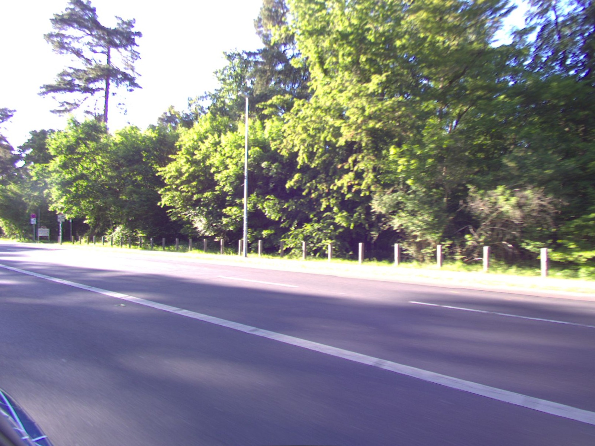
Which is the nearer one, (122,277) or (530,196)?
(122,277)

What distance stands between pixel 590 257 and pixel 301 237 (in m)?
11.7

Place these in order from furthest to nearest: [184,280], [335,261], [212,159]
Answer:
[212,159] → [335,261] → [184,280]

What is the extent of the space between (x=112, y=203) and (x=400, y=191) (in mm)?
23915

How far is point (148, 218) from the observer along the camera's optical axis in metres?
30.4

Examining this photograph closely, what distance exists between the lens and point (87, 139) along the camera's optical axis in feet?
106

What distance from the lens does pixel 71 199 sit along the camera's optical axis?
3149 centimetres

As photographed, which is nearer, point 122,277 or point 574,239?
point 122,277

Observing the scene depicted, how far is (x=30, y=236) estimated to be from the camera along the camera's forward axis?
50.4 m

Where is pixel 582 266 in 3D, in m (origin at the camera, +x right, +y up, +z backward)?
(9.74, -1.46, -12.53)

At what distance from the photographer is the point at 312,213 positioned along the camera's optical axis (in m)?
19.2

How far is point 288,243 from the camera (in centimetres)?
2003

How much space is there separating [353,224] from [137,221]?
2442 cm

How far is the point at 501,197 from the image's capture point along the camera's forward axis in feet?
44.4

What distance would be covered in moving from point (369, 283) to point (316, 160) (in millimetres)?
11540

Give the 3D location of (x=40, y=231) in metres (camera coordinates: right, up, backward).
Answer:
(-31.59, -1.03, -46.15)

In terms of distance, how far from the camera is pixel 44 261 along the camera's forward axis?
1742 centimetres

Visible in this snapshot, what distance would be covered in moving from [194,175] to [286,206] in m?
8.21

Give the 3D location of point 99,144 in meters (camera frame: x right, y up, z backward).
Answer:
(-17.20, 6.61, -32.57)

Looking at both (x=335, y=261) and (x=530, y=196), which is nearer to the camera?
(x=530, y=196)

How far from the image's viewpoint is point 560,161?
507 inches

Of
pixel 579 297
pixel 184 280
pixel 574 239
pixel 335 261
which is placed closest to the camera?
pixel 579 297

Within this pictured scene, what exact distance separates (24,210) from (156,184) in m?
33.3
